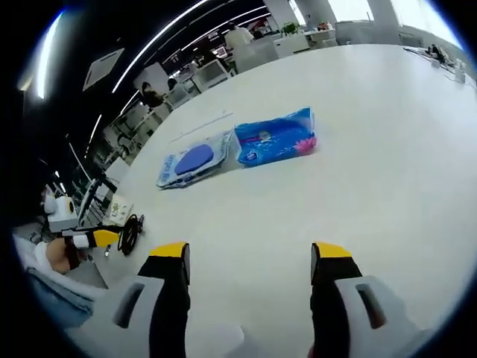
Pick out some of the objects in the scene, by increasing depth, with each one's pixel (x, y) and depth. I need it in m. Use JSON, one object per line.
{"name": "blue tissue pack", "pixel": [293, 135], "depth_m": 0.236}
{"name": "blue tissue pack", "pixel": [201, 159], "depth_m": 0.311}
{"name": "office chair", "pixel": [213, 73], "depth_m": 2.181}
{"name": "office chair", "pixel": [178, 95], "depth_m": 2.653}
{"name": "office chair", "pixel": [127, 146], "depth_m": 3.837}

